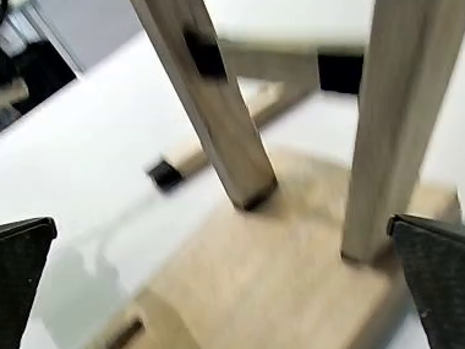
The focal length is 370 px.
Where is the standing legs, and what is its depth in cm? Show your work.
Pixel: (191, 70)
Edge pixels: (155, 51), (211, 23)
Apparent size = √((211 - 155)² + (51 - 23)²) = 63 px
True size ≈ 3.1 cm
Distance = focal length · true size / apparent size = 370 · 3.1 / 63 = 18.2 cm
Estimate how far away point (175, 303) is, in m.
0.231
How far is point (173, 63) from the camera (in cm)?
18.7
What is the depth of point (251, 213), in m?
0.255
